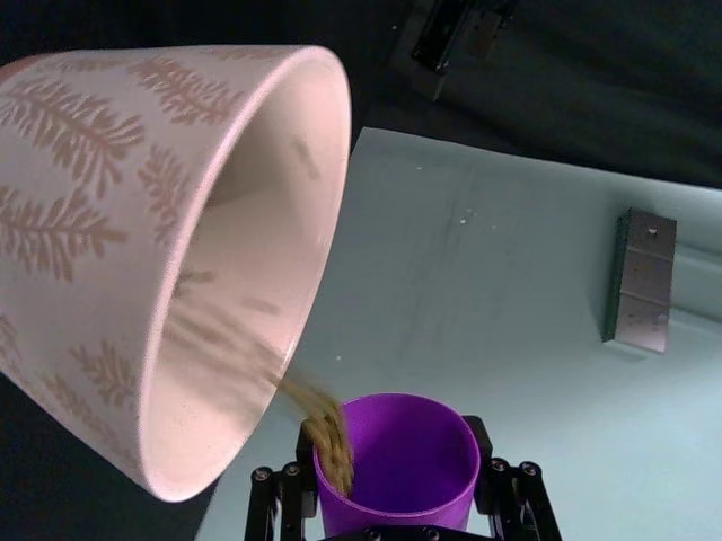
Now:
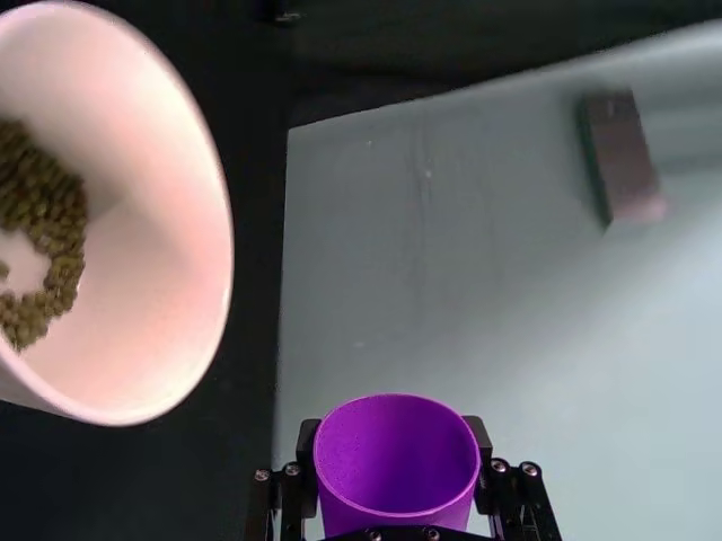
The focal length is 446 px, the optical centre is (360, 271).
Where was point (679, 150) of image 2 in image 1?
[696, 297]
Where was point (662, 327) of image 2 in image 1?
[618, 453]
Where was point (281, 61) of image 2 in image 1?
[382, 68]
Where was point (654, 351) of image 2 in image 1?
[602, 472]
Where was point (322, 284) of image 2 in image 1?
[322, 284]
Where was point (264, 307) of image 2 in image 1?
hidden
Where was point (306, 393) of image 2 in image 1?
hidden
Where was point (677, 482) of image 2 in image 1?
out of view
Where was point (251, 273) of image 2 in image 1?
hidden
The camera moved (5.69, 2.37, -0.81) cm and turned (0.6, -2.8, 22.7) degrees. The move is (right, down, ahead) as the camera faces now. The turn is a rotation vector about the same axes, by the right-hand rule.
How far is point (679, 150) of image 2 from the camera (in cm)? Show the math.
In image 1: (696, 297)
Lens distortion: small
Corrected for the turn = (696, 297) rotated by (-0.6, 2.8, -22.7) degrees = (715, 162)
Shift in x = 715 - 679 = 36 px
Pixels from centre = 715 - 360 = 355 px
Depth = (focal length · move right - pixels from centre · move ahead) / shift = (446 · 5.69 - 355 · (-0.81)) / 36 = (2537.74 - (-287.55)) / 36 = 2825.29 / 36 = 78.5 cm
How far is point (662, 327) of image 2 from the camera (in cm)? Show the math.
In image 1: (618, 453)
Lens distortion: small
Corrected for the turn = (618, 453) rotated by (-0.6, 2.8, -22.7) degrees = (702, 342)
Shift in x = 702 - 662 = 40 px
Pixels from centre = 702 - 360 = 342 px
Depth = (focal length · move right - pixels from centre · move ahead) / shift = (446 · 5.69 - 342 · (-0.81)) / 40 = (2537.74 - (-277.02)) / 40 = 2814.76 / 40 = 70.4 cm
